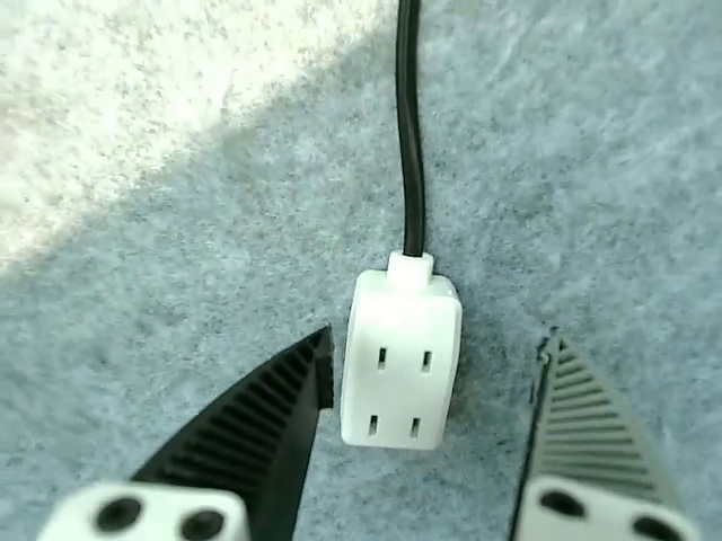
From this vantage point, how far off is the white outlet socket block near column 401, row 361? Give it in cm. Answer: Close to 13 cm.
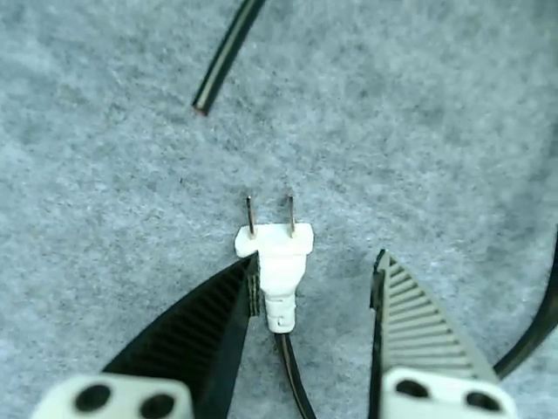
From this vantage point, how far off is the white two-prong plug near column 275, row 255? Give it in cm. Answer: Close to 13 cm.
